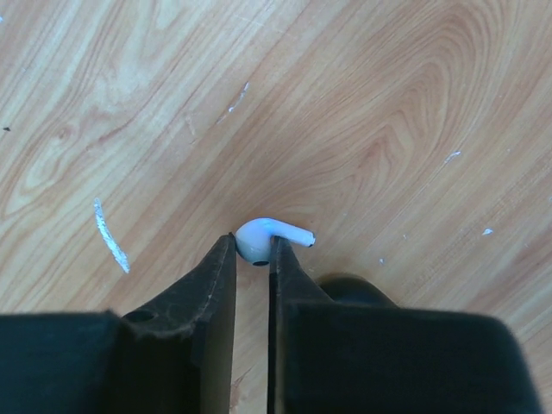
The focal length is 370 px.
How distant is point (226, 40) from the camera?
13.0 centimetres

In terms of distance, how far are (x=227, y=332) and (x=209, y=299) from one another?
24 millimetres

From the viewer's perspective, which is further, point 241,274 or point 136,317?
point 241,274

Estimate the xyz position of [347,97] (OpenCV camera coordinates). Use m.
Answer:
(0.027, -0.041, 0.139)

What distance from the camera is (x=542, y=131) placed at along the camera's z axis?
15.0 centimetres

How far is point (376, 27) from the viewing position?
13.2 centimetres

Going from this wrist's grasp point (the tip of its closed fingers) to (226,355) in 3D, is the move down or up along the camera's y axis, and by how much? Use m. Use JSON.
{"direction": "down", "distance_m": 0.024}

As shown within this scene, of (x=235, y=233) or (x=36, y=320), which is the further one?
(x=235, y=233)

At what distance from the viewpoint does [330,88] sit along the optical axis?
138 millimetres

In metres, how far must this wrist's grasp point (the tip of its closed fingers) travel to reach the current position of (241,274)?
0.02

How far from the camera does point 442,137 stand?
0.484ft

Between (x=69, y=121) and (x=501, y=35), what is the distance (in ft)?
0.53

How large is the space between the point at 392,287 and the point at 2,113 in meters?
0.17

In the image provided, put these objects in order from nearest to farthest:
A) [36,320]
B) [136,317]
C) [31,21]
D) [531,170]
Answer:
[36,320] → [136,317] → [31,21] → [531,170]

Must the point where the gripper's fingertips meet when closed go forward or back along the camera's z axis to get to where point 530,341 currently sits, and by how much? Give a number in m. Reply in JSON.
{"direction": "forward", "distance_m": 0.037}

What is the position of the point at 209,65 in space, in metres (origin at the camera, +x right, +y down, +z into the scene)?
(-0.024, -0.051, 0.132)

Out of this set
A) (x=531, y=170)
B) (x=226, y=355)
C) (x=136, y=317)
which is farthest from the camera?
(x=531, y=170)

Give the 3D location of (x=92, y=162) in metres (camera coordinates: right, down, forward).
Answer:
(-0.071, -0.017, 0.140)

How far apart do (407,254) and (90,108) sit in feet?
0.47

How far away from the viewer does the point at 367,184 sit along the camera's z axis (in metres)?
0.15

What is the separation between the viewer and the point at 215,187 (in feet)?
0.48

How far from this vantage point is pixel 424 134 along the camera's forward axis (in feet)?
0.48

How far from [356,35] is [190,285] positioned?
0.10 m

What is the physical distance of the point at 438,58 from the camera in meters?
0.14

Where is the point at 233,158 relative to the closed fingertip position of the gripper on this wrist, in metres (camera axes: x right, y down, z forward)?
(-0.006, -0.036, -0.005)

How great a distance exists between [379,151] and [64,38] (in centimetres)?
12.3

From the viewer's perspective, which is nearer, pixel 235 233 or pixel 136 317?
pixel 136 317
